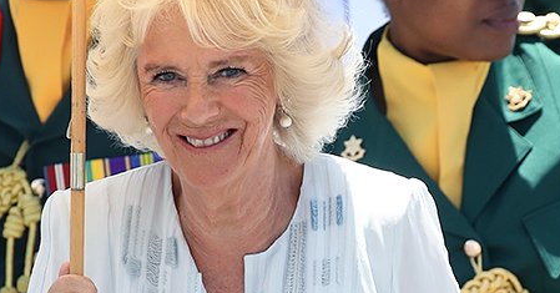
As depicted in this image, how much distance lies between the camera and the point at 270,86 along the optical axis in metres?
6.13

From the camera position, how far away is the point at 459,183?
8.30 metres

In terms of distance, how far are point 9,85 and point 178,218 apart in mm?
2075

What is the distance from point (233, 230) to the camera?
6.32m

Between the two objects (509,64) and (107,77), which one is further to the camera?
(509,64)

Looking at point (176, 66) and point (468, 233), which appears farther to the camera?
point (468, 233)

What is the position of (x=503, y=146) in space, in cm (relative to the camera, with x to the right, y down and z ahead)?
(54, 0, 822)

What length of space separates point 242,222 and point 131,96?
31cm

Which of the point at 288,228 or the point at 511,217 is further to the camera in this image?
the point at 511,217

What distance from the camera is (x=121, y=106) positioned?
6.31m

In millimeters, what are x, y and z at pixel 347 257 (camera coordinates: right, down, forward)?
(123, 203, 6190)

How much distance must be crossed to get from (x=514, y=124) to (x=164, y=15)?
2.52 metres

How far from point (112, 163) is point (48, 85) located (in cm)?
30

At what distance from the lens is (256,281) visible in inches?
244

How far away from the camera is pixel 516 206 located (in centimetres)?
818

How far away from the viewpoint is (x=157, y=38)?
598 cm

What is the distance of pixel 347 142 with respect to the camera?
8402 mm

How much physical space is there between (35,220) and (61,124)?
0.25 m

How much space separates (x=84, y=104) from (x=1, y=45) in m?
2.65

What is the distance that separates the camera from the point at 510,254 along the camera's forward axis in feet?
26.7

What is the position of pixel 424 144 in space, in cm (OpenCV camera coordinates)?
(36, -1, 837)
